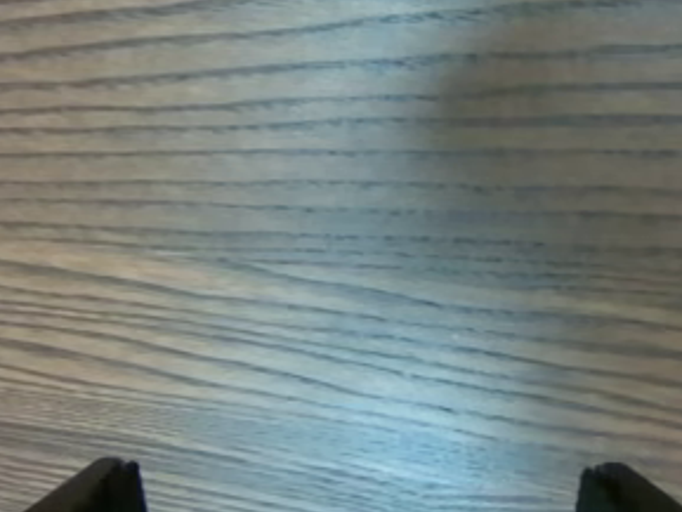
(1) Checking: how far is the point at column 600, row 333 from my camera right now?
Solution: Somewhere near 224 mm.
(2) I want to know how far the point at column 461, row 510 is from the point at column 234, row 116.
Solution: Straight line: 148 mm.
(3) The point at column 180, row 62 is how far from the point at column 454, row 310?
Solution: That's roughly 108 mm.
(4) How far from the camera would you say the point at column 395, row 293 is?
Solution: Roughly 232 mm from the viewpoint.
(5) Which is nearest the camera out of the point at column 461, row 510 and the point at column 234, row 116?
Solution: The point at column 234, row 116 is closest.
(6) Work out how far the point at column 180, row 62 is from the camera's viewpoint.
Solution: Estimated at 218 mm.
